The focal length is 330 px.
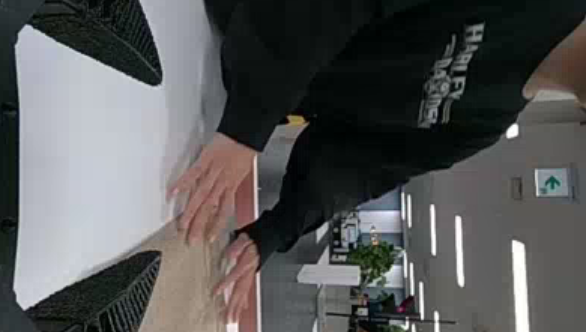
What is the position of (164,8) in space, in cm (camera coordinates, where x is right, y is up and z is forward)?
(-16.8, 20.7, 42.3)

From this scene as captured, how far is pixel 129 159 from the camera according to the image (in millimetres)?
352

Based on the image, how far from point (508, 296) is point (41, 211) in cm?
491.9

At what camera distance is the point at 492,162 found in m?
4.319

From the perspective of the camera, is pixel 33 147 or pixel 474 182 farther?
pixel 474 182

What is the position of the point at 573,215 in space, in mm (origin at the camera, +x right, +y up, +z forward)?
(2288, -405, 2638)

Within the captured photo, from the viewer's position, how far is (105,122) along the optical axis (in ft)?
1.049

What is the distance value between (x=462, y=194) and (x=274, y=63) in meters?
6.126

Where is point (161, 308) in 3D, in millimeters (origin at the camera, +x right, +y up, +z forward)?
(-160, -174, 393)

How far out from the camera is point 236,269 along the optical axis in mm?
592

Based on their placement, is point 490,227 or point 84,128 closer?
point 84,128

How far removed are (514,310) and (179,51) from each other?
4.735 meters

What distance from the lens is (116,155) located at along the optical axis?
1.092ft

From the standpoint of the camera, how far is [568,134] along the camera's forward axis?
8.693 ft

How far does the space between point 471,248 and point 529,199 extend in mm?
2341

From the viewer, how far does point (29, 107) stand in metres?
0.247

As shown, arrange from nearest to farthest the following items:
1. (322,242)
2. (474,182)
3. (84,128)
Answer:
1. (84,128)
2. (474,182)
3. (322,242)

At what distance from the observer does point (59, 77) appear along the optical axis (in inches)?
10.73

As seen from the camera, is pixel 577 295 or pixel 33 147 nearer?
pixel 33 147

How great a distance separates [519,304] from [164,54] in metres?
4.432

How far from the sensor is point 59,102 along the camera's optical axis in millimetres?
272

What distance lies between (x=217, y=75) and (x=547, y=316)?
3935 mm

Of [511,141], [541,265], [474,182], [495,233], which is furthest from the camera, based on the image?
[474,182]
